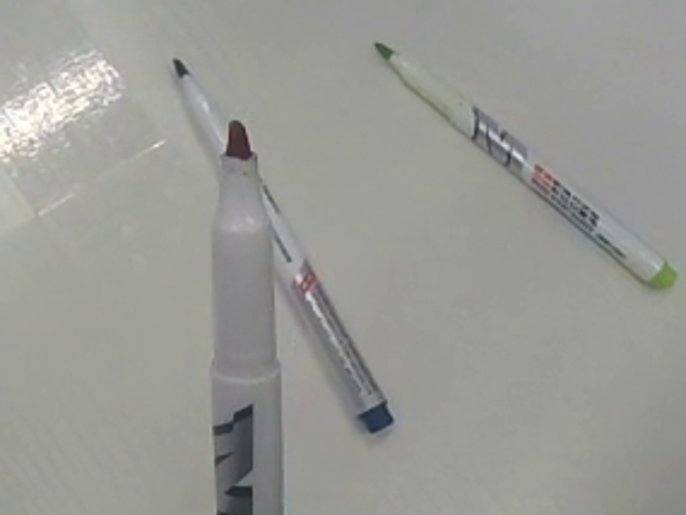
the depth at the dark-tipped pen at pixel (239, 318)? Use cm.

Maybe 12.6 centimetres.

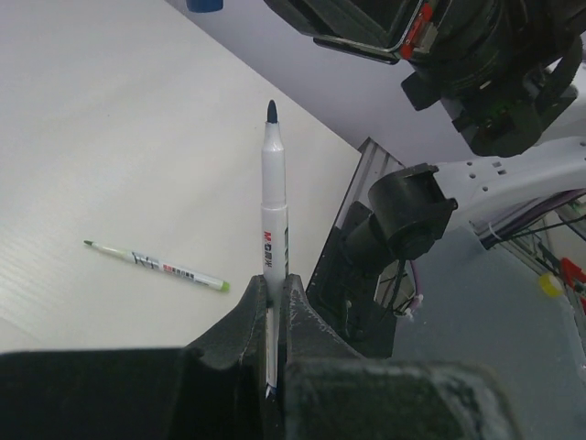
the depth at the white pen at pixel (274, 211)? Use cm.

Maybe 12.9 centimetres.

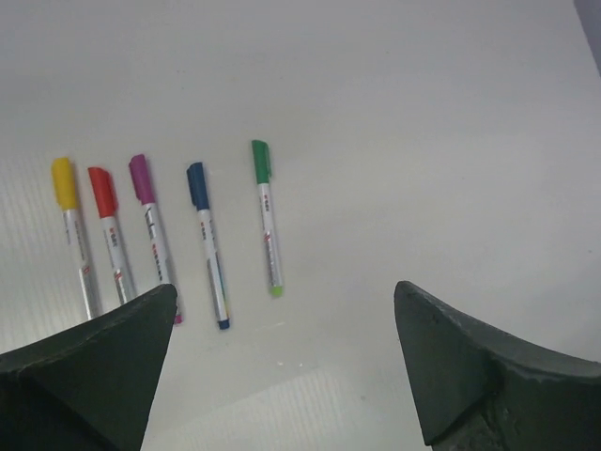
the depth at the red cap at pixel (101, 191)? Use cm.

Maybe 28.5 centimetres.

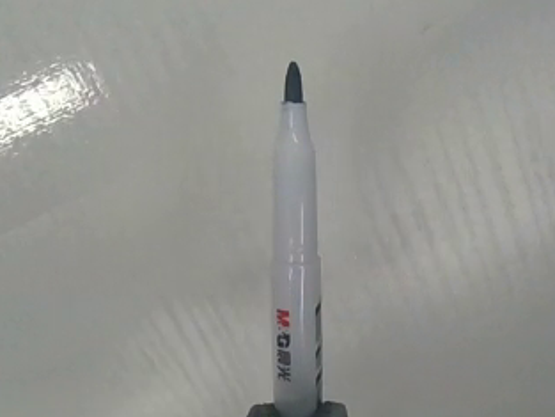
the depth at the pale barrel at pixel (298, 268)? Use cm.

Maybe 12.6 centimetres.

